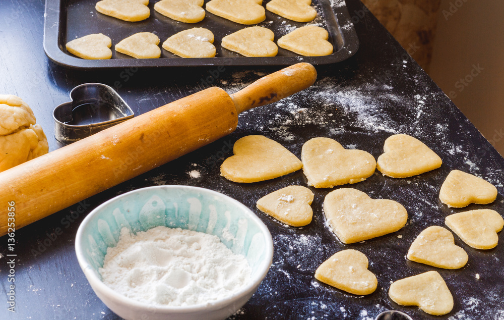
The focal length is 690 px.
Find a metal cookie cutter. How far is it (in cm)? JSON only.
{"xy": [88, 112], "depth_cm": 57.5}
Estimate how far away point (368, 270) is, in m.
0.47
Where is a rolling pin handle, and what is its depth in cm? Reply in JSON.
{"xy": [275, 86], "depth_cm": 58.4}
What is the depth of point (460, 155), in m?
0.58
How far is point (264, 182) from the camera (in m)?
0.54
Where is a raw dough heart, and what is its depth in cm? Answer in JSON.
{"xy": [362, 215], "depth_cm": 50.5}
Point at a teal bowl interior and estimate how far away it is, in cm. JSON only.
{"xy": [177, 216], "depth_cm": 46.1}
